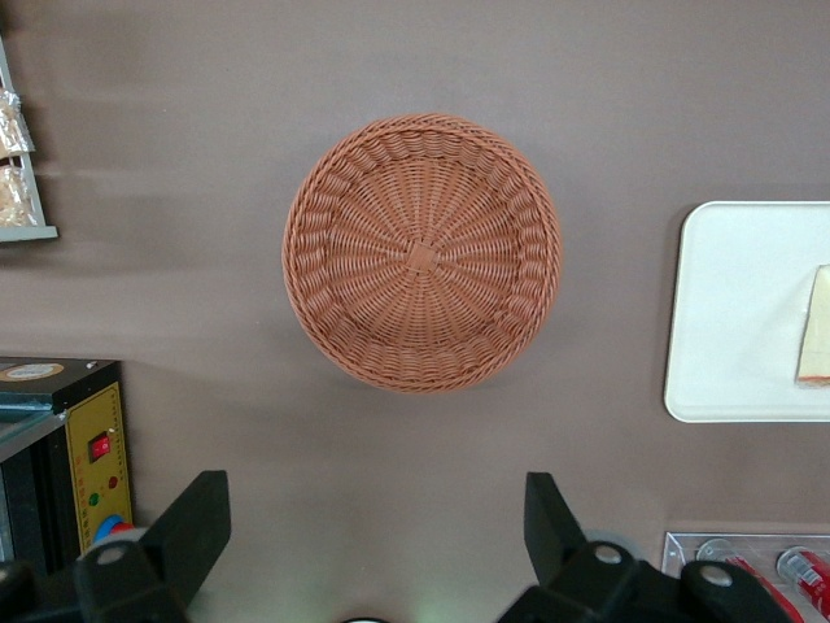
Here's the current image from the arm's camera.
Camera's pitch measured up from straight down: 11 deg
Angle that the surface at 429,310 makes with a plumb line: 89 deg
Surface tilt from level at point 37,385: 89 deg
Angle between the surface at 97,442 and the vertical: 1 deg
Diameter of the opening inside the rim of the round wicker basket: 27.4 cm
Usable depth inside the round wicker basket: 4.4 cm
